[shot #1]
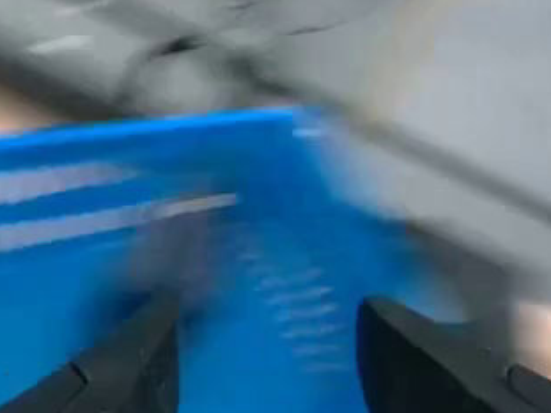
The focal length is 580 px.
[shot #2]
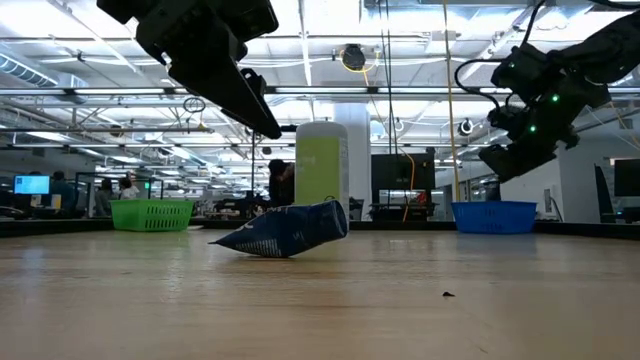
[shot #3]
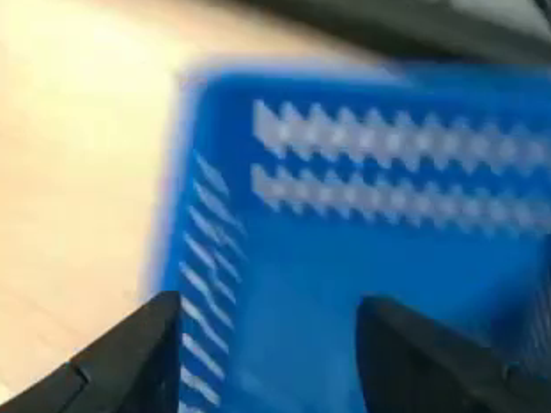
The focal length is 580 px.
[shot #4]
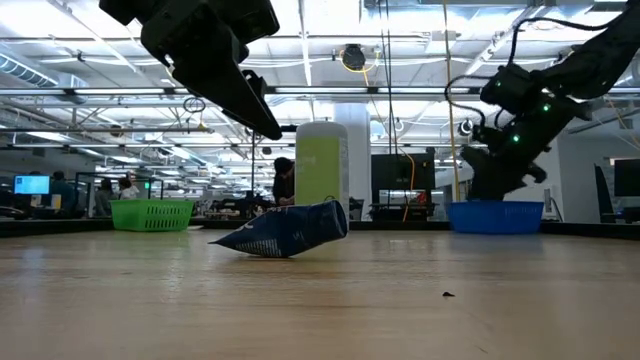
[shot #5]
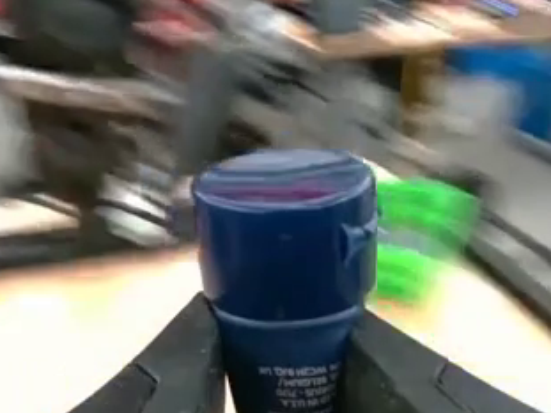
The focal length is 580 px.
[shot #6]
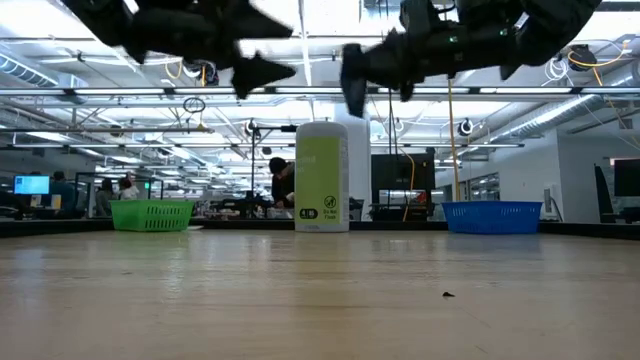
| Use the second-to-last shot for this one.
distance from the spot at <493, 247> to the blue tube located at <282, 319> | 21.8 inches |
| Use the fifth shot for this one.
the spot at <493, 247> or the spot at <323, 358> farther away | the spot at <493, 247> |
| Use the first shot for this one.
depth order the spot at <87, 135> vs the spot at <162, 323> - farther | the spot at <87, 135> |
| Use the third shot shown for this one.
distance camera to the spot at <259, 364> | 6.2 inches |
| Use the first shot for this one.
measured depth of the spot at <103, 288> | 7.8 inches |
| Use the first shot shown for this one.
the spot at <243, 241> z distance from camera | 8.4 inches |
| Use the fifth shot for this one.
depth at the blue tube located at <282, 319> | 3.2 inches |
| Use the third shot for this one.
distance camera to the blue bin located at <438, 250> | 6.9 inches |
